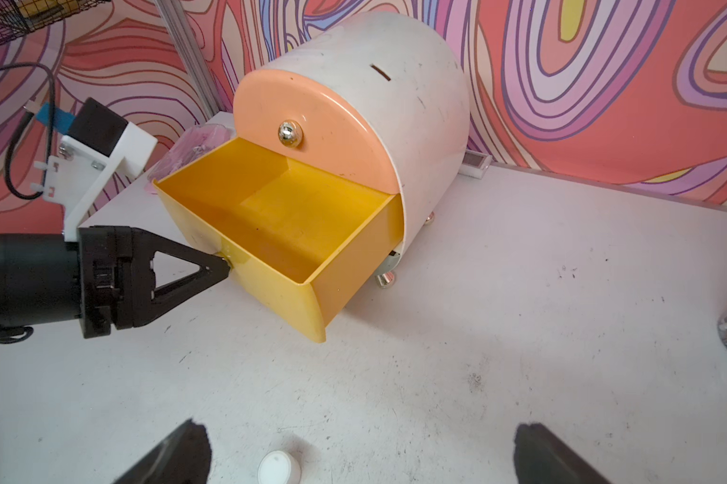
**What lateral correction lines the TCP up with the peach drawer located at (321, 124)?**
45 mm left

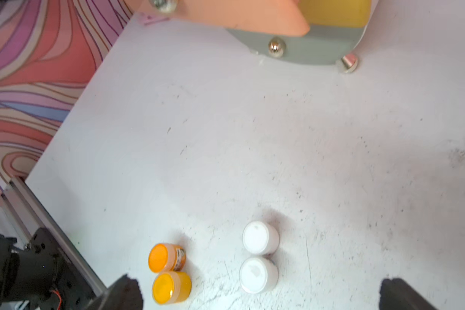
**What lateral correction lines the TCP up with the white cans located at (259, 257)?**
7 mm left

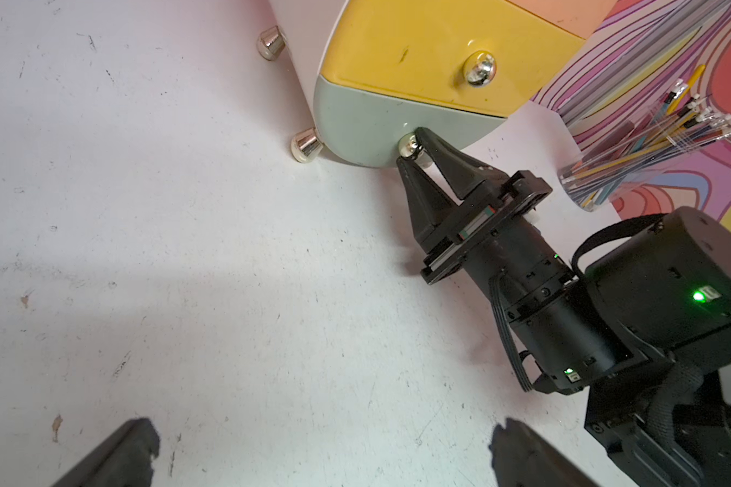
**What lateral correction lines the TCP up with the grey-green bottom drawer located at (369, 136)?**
39 mm right

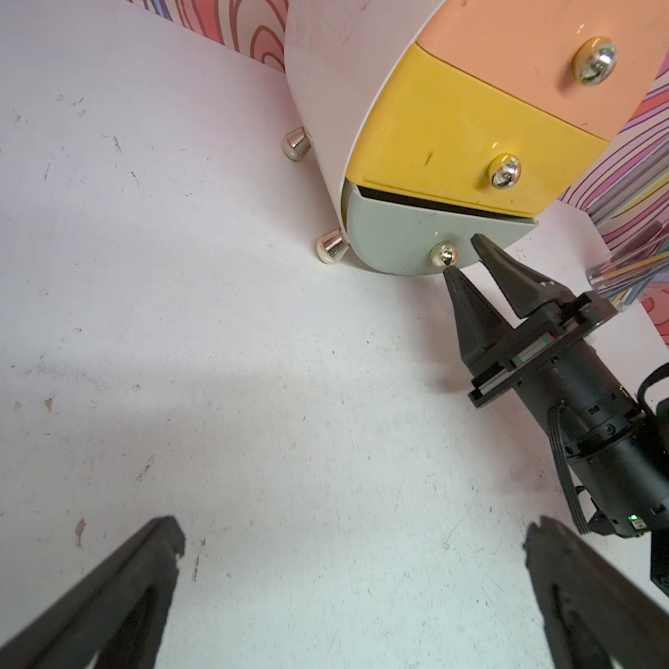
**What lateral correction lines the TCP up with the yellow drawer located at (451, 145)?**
63 mm right

